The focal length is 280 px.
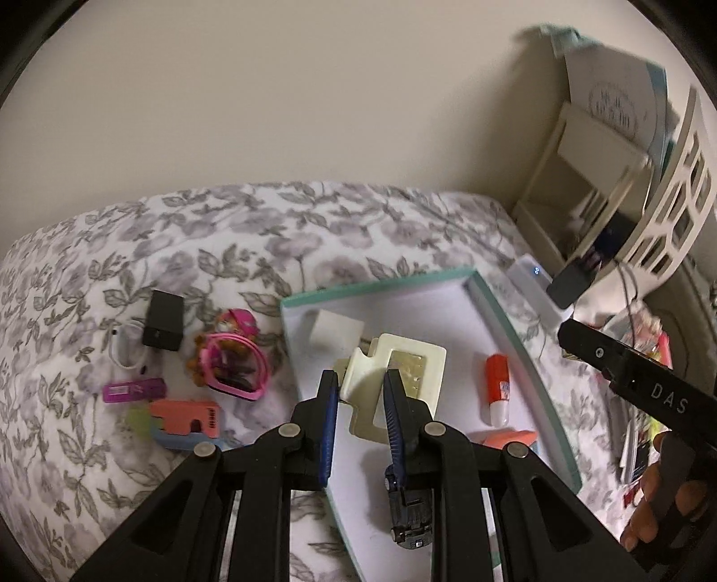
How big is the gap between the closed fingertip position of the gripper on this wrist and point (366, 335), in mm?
139

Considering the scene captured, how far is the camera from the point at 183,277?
280 mm

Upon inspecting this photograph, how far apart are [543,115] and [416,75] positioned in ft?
0.950

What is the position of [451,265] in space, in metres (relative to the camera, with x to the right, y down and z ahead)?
(0.126, -0.056, 0.352)

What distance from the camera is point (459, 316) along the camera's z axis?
0.301 m

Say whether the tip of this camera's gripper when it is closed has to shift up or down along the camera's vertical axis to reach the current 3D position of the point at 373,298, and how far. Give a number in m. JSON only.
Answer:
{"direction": "up", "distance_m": 0.044}

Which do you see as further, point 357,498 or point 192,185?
point 192,185

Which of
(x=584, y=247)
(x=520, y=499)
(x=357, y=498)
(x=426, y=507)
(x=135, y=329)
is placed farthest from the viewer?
(x=584, y=247)

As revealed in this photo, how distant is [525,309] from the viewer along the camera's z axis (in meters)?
0.331

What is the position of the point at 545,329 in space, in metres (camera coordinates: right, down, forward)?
(0.260, 0.030, 0.316)

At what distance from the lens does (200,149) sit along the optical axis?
34.5 centimetres

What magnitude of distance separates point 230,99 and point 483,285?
0.451 m

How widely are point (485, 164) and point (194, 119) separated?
53.8 centimetres

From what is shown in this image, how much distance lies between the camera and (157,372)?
0.213 metres

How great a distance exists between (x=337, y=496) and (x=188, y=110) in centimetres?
53.5

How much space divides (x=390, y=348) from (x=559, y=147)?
0.586 m

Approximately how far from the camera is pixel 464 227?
1.332ft

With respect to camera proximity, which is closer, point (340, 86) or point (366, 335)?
point (366, 335)

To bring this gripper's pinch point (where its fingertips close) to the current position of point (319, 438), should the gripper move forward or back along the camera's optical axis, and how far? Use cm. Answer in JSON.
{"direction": "back", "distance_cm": 5.2}

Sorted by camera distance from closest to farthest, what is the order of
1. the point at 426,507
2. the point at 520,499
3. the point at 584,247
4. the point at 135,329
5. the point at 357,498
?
the point at 520,499 < the point at 426,507 < the point at 357,498 < the point at 135,329 < the point at 584,247

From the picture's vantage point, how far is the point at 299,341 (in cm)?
25.5

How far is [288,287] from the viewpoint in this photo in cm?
29.3

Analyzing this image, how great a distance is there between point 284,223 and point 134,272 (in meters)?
0.220

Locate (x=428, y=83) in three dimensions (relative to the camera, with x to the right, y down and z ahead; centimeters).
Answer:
(11.5, -36.4, 32.4)

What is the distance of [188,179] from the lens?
0.376m

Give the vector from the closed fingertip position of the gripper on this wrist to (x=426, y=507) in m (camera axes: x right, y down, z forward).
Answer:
(0.052, 0.113, 0.030)

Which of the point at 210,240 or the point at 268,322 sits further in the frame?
the point at 210,240
